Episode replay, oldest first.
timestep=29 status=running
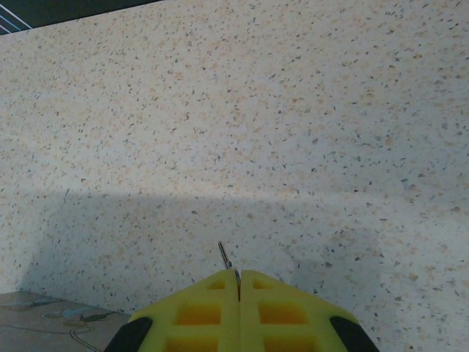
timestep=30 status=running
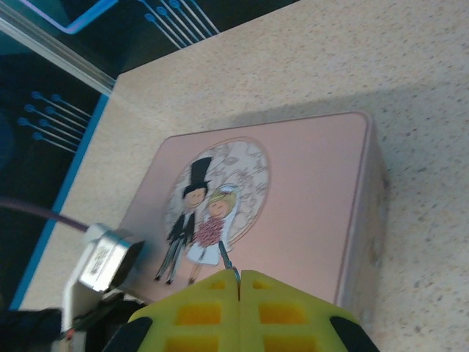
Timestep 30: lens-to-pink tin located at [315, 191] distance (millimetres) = 201
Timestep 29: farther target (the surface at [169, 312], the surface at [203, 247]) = surface at [203, 247]
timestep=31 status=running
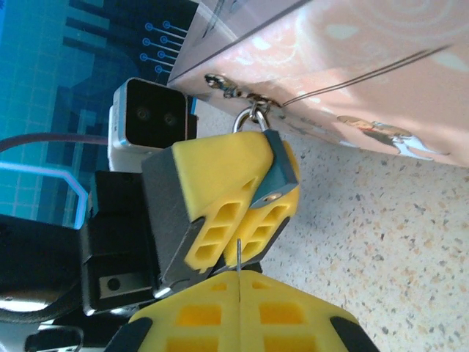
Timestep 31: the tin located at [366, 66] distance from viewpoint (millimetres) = 61
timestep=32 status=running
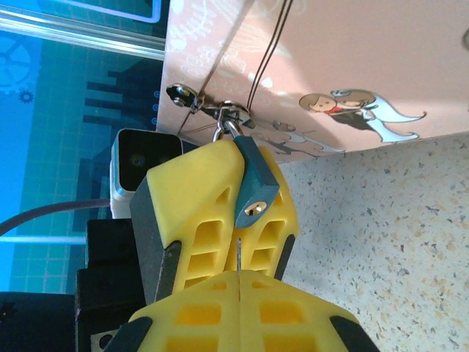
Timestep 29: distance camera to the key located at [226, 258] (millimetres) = 179
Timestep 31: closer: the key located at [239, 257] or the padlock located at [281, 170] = padlock
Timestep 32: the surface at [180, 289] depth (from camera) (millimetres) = 102
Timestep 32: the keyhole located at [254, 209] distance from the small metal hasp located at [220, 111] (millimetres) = 43
